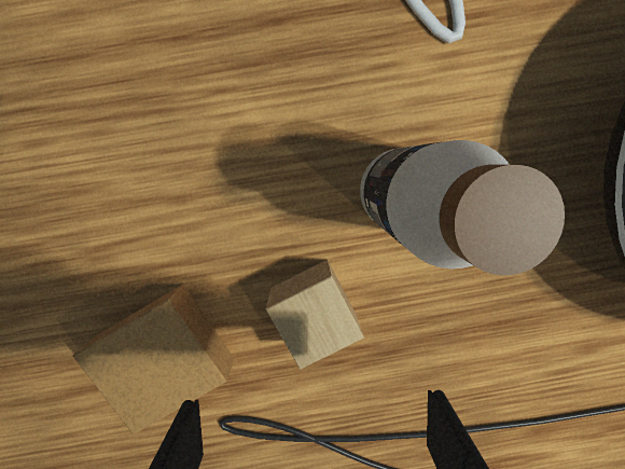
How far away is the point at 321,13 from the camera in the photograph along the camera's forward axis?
0.725 feet

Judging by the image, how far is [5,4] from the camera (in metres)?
0.217

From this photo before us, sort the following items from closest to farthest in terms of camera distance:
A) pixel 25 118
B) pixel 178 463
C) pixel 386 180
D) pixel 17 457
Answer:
pixel 178 463, pixel 386 180, pixel 25 118, pixel 17 457

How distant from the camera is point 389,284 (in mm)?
247

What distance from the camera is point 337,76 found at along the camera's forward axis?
22.6 cm

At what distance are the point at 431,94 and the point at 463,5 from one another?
47 millimetres

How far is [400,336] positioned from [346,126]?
12.8 cm

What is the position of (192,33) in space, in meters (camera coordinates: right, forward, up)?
(-0.062, 0.221, 0.104)

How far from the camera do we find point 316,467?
0.875 ft

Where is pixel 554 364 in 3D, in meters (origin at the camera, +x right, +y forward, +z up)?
(0.152, 0.258, -0.082)

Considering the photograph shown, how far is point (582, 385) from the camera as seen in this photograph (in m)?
0.261

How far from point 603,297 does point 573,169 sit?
81 mm

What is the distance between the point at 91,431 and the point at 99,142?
0.175 m

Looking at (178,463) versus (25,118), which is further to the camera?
(25,118)

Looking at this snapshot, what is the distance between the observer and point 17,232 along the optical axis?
0.237 m

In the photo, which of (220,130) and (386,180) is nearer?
(386,180)

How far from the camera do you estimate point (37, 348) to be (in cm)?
24.9
